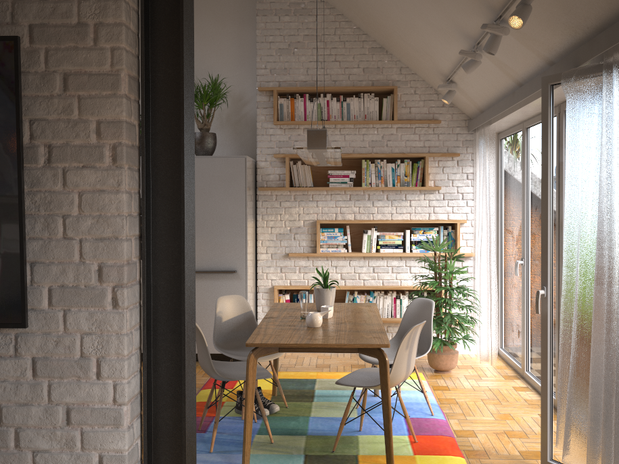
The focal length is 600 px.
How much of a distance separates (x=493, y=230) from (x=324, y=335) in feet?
8.42

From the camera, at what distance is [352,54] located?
6.12 m

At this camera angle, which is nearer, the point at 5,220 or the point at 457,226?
the point at 5,220

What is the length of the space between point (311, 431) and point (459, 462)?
994 mm

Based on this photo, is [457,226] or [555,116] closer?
[555,116]

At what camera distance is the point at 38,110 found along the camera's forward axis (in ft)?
5.89

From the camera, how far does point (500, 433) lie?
4.00 meters

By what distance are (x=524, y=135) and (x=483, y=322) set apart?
1746 millimetres

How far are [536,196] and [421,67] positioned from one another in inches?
68.8

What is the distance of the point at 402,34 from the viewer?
532cm

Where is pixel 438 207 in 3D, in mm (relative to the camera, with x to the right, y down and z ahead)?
(1328, -254, 6134)

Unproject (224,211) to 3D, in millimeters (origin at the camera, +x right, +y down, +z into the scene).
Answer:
(-810, -199, 5752)

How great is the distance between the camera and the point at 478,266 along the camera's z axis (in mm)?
5678

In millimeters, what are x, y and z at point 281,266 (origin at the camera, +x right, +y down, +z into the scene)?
(-295, 361, 6253)

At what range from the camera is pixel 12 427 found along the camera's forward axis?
6.05ft

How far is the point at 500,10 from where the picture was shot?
3.60 m

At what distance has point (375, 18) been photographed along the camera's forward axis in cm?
547

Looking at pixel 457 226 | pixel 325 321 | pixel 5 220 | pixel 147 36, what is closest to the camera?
pixel 5 220

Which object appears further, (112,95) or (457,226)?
(457,226)

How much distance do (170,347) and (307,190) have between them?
4295 millimetres

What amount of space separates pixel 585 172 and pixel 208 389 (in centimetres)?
335

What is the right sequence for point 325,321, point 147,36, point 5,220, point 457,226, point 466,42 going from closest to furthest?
point 5,220 → point 147,36 → point 325,321 → point 466,42 → point 457,226

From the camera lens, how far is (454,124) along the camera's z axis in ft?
20.0
